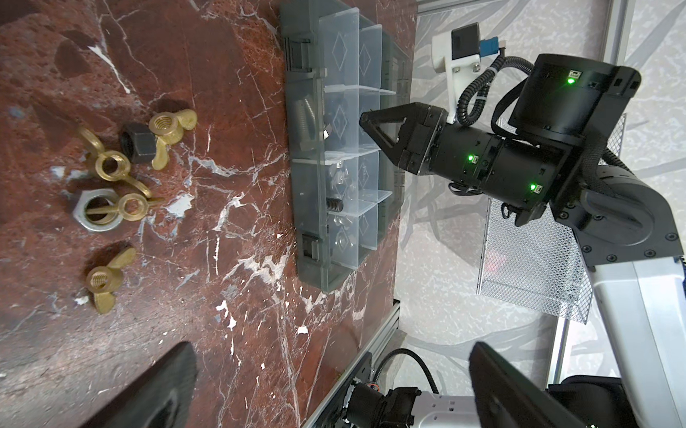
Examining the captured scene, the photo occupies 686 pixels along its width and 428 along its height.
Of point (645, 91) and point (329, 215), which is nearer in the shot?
point (329, 215)

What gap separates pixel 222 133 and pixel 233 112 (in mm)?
21

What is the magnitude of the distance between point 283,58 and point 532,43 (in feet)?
1.893

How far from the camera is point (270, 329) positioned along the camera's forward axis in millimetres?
316

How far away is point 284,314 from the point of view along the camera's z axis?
33.7cm

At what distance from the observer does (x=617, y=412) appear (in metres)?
0.311

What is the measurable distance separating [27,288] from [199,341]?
0.411 ft

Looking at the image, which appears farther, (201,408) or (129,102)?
(201,408)

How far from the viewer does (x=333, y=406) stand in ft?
1.559

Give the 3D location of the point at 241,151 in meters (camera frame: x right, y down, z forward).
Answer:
(-0.094, -0.054, 0.245)

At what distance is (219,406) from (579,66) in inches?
16.46

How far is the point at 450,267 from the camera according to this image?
0.714 m

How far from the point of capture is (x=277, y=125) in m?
0.279

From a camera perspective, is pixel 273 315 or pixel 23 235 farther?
pixel 273 315

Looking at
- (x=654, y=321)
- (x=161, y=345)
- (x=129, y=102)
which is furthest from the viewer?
(x=654, y=321)

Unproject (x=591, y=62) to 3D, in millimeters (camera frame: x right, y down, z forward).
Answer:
(190, -109, 209)

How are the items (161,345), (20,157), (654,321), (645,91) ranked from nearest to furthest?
(20,157), (161,345), (654,321), (645,91)

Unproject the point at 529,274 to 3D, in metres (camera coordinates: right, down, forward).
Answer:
(0.395, 0.118, 0.591)

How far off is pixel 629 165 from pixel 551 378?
450 mm

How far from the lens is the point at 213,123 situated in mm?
217

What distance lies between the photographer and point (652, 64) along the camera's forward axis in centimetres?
49.3

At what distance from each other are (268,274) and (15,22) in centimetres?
24.5

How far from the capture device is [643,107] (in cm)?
50.8
